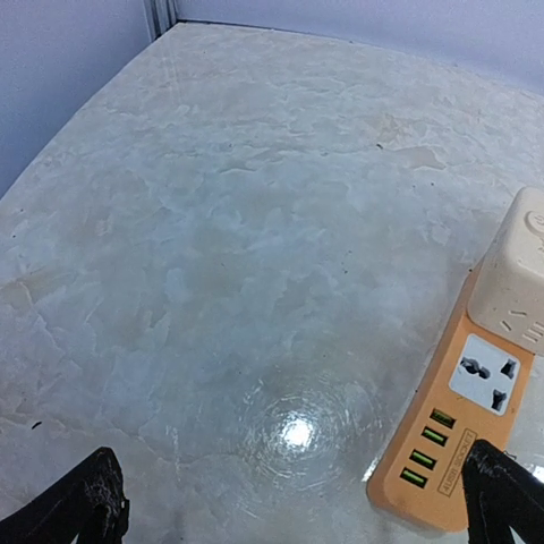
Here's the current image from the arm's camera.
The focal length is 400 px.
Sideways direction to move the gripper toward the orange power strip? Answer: Right.
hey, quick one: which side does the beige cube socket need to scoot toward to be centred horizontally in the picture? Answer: Left.
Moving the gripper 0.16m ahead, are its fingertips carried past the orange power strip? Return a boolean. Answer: True
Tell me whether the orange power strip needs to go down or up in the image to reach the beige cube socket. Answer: Up.
